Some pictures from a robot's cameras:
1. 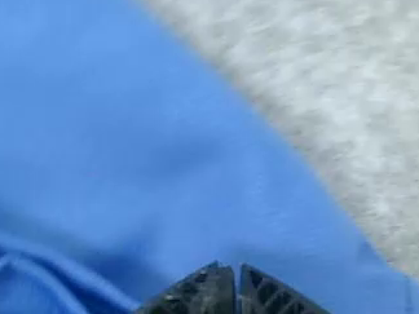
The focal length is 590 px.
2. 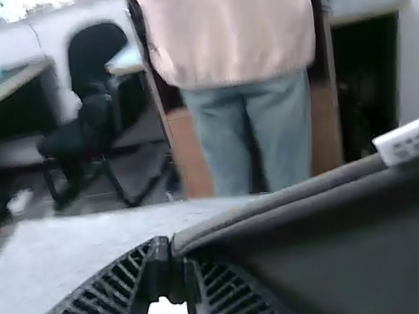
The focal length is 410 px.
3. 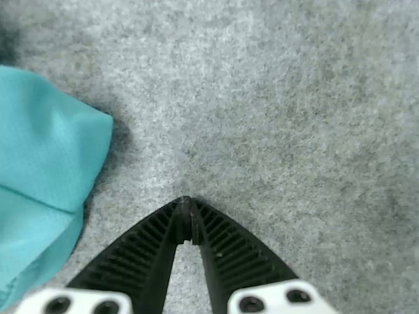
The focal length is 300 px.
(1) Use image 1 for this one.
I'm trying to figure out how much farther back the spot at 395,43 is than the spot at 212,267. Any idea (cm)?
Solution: 2.0 cm
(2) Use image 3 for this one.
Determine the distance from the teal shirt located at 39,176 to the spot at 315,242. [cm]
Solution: 11.0 cm
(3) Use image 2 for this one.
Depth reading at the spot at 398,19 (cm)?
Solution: 174.2 cm
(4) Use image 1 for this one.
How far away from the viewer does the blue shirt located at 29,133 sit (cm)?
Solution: 13.3 cm
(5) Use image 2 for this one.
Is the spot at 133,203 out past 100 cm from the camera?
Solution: yes
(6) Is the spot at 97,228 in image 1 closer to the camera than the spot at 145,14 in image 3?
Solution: no
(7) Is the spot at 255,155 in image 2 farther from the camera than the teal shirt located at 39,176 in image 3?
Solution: yes
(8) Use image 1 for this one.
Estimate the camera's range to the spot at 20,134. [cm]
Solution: 13.3 cm
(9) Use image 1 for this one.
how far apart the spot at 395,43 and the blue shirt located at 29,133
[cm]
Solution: 9.3 cm
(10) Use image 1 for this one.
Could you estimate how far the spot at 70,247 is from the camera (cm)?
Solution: 13.7 cm
